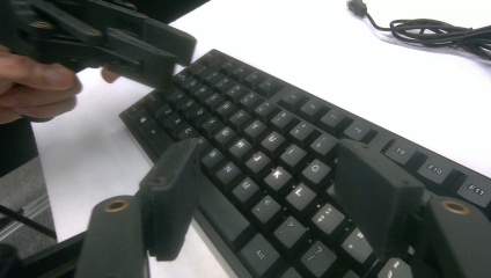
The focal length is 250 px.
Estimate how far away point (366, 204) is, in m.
0.080
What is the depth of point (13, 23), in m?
0.131
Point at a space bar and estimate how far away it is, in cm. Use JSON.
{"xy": [229, 222], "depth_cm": 14.8}
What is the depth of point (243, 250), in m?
0.135
